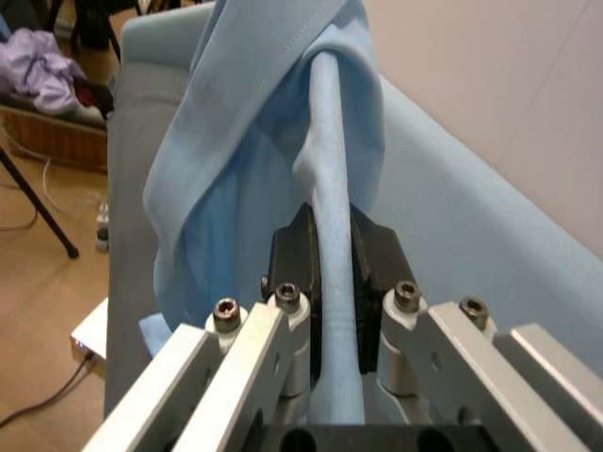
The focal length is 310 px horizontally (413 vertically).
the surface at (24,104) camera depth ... 115.2 cm
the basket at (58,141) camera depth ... 122.6 cm
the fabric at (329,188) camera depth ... 12.4 cm
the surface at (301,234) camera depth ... 11.9 cm
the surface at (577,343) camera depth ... 46.7 cm
